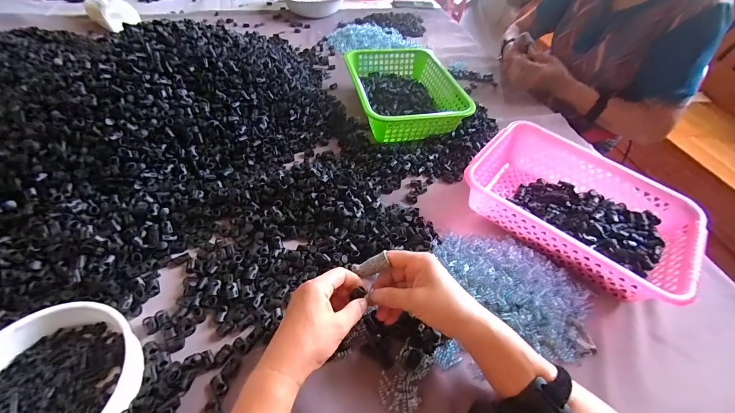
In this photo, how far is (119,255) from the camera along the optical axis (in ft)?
1.339

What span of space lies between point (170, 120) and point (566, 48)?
1.042 m

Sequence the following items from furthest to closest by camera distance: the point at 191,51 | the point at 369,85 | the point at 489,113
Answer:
1. the point at 489,113
2. the point at 369,85
3. the point at 191,51

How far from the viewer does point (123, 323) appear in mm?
332

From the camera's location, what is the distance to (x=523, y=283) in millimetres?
418

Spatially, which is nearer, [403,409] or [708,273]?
[403,409]

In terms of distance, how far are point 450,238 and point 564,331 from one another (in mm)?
184

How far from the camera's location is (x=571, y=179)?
0.564m

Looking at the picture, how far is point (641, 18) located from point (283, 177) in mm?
920

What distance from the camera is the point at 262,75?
25.09 inches

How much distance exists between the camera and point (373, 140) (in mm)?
649

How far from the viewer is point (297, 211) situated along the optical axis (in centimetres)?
48.0

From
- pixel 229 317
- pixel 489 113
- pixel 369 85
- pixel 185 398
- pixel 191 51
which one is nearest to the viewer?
pixel 185 398

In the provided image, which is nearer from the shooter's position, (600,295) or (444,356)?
(444,356)

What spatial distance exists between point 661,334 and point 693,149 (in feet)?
3.479

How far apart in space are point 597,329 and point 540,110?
0.623 metres

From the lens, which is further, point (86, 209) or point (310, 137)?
point (310, 137)

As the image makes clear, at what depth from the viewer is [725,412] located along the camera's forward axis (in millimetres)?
364

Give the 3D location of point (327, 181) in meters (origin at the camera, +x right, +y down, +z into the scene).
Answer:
(-0.066, -0.041, 0.511)

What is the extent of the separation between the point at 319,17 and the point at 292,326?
3.873 ft

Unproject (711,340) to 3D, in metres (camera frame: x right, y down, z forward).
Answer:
(0.439, 0.171, 0.400)

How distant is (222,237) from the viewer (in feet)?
1.504

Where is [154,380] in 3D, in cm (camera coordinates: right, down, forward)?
(-22.3, 18.3, 32.9)
